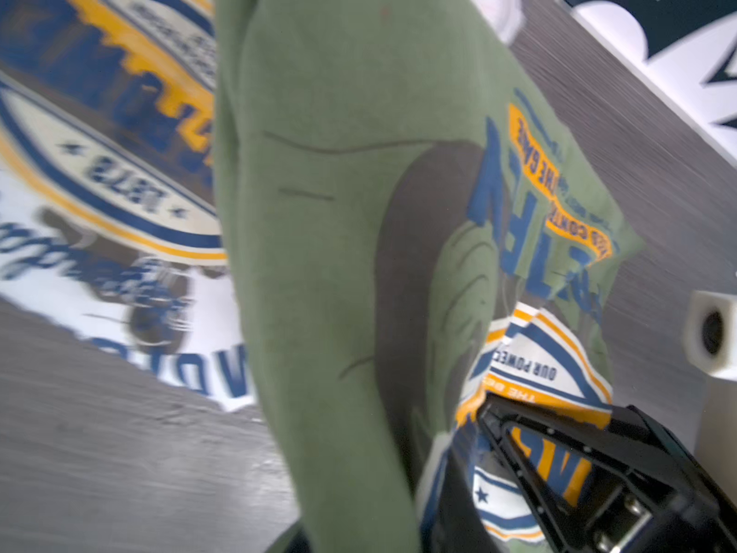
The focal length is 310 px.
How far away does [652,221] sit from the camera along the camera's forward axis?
11.73 inches

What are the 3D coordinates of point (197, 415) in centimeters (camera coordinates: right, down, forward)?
(-10.7, 8.3, 21.0)

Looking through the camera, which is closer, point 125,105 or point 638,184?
point 125,105

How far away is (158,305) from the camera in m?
0.17

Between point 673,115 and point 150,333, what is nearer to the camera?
point 150,333

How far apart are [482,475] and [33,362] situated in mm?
252

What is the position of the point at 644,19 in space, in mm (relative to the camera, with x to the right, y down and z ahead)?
(271, -236, 271)

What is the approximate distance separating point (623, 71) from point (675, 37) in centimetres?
5.5

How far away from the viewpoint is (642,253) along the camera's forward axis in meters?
0.29

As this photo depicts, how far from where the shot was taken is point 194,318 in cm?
17.9

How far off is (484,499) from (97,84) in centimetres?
27.0

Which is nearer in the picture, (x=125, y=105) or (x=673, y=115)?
(x=125, y=105)

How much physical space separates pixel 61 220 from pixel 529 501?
0.823 ft

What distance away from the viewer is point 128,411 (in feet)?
0.66

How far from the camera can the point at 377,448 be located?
0.206 feet

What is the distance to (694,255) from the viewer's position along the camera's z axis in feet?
1.04

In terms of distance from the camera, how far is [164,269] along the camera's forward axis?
17.3 cm
